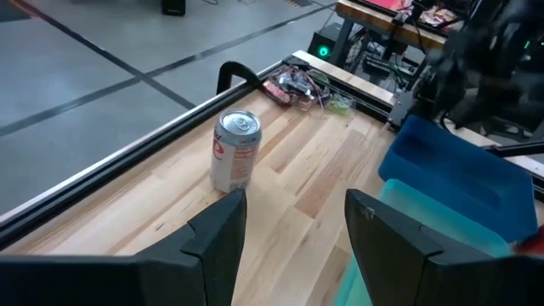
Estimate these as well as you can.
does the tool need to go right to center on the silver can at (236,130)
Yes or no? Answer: no
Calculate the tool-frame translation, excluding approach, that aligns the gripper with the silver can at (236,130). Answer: 0.059 m to the left and 0.036 m down
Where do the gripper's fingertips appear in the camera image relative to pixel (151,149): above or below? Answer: below
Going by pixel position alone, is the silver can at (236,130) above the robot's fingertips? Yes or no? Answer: yes
